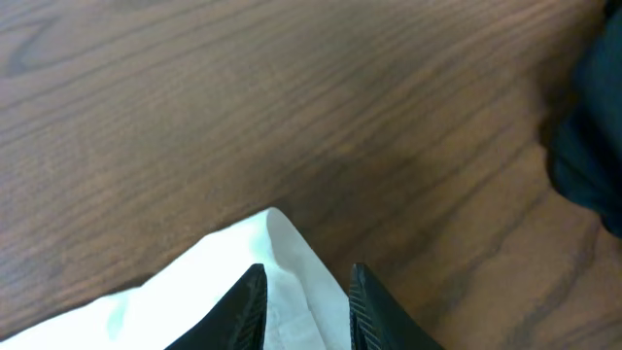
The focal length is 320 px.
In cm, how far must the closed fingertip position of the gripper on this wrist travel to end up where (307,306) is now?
2.9

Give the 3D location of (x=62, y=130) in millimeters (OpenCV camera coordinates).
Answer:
(-144, -25, 183)

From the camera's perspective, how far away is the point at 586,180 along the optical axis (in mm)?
111

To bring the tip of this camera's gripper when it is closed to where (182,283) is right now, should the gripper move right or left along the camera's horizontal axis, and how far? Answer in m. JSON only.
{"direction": "left", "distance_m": 0.049}

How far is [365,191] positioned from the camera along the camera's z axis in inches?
5.32

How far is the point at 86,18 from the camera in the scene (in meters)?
0.22

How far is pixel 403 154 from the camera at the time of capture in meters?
0.14

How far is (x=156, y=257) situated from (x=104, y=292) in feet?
0.09

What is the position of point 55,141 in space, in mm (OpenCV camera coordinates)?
(-146, -19, 181)

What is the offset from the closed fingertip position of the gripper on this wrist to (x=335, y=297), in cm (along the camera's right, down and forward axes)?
(1.1, 1.2, 2.4)

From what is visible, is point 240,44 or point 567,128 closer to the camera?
point 567,128

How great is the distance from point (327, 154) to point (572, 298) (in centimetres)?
10.4

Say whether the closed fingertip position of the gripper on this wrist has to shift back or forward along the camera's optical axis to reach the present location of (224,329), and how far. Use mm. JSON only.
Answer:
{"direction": "back", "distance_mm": 36}

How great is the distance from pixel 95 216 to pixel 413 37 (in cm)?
18.4

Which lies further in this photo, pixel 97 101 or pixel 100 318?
pixel 97 101

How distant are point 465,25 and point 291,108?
0.10 metres

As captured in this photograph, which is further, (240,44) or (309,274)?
(240,44)

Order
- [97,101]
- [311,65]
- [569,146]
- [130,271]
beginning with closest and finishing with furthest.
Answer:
1. [569,146]
2. [130,271]
3. [311,65]
4. [97,101]

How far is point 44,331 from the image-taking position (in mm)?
136

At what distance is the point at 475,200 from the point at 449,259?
0.03m

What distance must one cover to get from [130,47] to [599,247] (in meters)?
0.26

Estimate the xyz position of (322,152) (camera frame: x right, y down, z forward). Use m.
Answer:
(0.006, -0.010, 0.146)

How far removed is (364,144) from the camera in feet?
0.47

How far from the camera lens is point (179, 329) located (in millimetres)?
119

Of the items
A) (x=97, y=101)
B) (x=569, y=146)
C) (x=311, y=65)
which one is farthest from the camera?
(x=97, y=101)

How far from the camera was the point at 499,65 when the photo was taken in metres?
0.14

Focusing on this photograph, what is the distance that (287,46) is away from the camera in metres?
0.17
